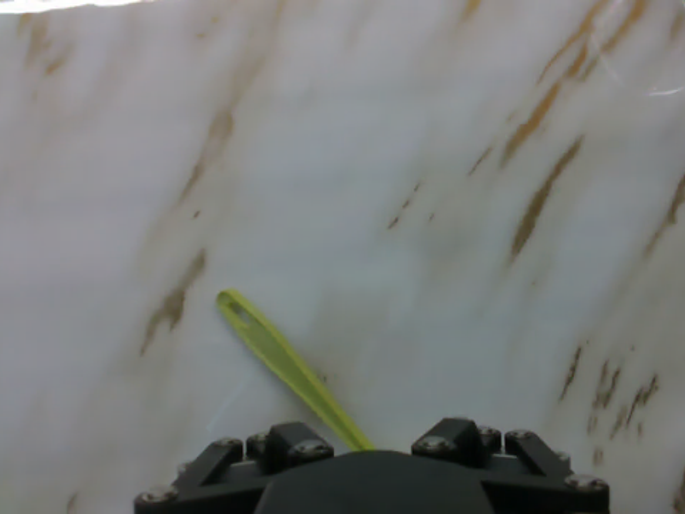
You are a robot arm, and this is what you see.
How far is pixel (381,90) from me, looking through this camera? approx. 32.0cm
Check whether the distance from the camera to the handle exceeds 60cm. nope
